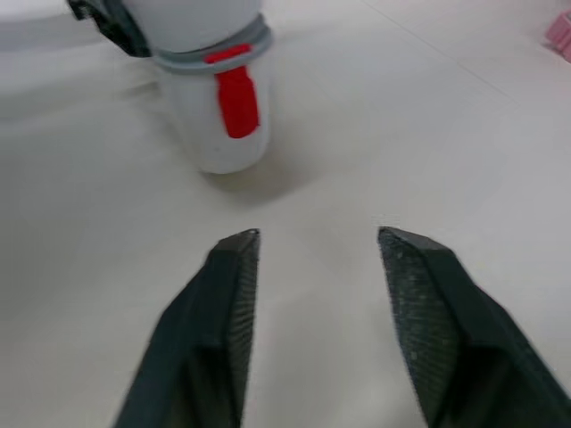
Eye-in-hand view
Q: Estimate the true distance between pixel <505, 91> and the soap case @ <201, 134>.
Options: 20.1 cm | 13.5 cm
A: 20.1 cm
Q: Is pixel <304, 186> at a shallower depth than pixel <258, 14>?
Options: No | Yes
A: No
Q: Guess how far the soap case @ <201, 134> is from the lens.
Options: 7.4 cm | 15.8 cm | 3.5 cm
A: 15.8 cm
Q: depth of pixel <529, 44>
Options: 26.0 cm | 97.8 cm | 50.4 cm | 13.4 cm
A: 26.0 cm
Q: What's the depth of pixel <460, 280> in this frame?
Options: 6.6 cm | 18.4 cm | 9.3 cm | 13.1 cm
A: 6.6 cm
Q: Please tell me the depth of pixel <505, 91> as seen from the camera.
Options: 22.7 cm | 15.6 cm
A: 22.7 cm
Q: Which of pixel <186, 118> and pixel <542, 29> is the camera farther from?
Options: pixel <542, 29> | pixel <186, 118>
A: pixel <542, 29>
